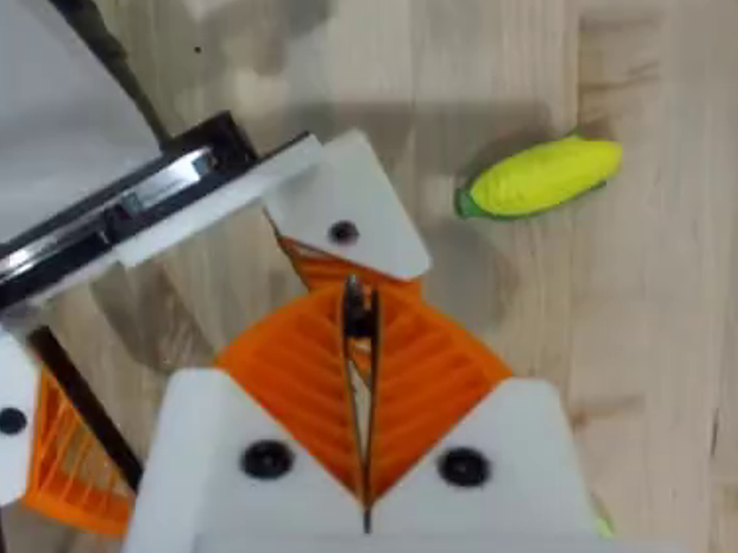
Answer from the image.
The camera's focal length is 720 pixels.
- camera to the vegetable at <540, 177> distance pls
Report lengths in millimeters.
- Around 383 mm.
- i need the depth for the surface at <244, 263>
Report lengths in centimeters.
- Around 41.7 cm.
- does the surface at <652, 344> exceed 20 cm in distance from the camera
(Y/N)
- Y.
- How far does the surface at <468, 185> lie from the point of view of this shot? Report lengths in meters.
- Around 0.397 m.
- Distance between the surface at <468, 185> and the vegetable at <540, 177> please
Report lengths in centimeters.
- Around 3.9 cm.
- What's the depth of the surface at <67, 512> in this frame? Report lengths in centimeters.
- Around 25.5 cm.
